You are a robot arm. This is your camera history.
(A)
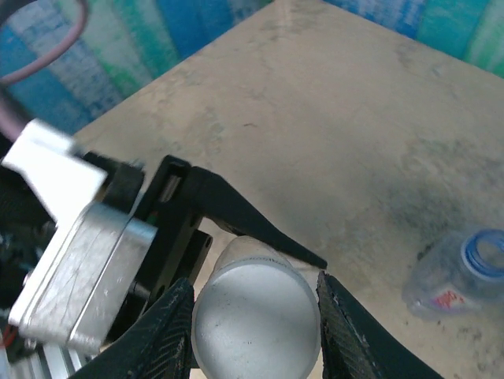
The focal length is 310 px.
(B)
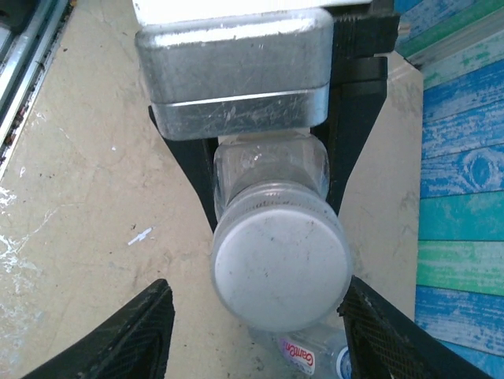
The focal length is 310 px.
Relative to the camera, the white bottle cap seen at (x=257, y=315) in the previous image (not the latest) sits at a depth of 8.9 centimeters.
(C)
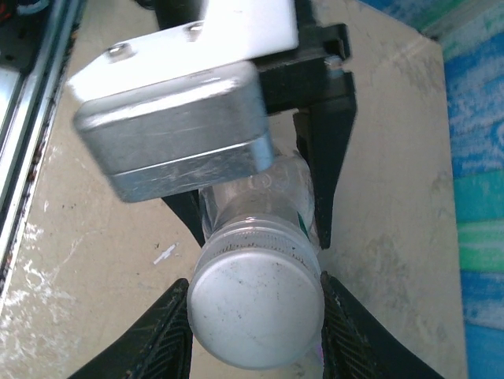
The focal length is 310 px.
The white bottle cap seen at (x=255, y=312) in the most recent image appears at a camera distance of 8.2 centimeters.
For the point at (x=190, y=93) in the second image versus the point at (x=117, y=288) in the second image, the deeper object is the point at (x=117, y=288) in the second image.
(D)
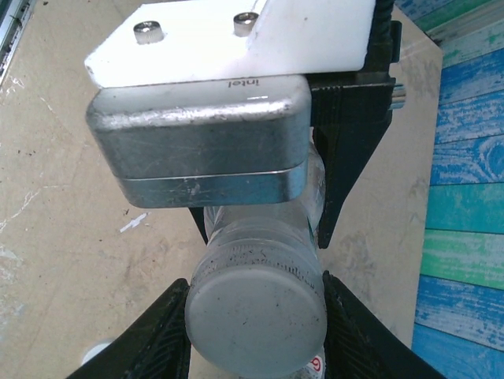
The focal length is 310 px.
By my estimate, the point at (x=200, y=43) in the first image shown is 73.9 centimeters from the camera.
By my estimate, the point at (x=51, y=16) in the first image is 52.6 centimeters from the camera.
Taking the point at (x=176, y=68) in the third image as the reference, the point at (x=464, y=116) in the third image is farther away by 59.0 centimeters.
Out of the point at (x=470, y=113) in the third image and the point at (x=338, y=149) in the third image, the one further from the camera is the point at (x=470, y=113) in the third image.
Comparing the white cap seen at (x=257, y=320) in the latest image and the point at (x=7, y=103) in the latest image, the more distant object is the point at (x=7, y=103) in the latest image.
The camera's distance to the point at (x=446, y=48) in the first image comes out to 54.3 centimeters.
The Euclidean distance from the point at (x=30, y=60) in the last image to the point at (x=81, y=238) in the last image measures 18.1 centimeters.
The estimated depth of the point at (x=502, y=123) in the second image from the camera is 60.3 centimeters.
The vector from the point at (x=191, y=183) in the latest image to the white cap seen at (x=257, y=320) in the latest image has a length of 4.1 centimeters.
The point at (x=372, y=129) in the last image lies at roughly 11.5 centimeters from the camera.
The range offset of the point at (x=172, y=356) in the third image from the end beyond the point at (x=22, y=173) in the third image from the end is 4.9 centimeters.
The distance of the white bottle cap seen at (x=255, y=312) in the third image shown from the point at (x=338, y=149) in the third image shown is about 7.8 centimeters.
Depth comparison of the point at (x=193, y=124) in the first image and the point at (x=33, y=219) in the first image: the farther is the point at (x=193, y=124) in the first image.
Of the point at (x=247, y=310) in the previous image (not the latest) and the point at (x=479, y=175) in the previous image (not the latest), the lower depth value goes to the point at (x=247, y=310) in the previous image (not the latest).
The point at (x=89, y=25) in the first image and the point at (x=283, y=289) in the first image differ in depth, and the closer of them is the point at (x=283, y=289) in the first image.
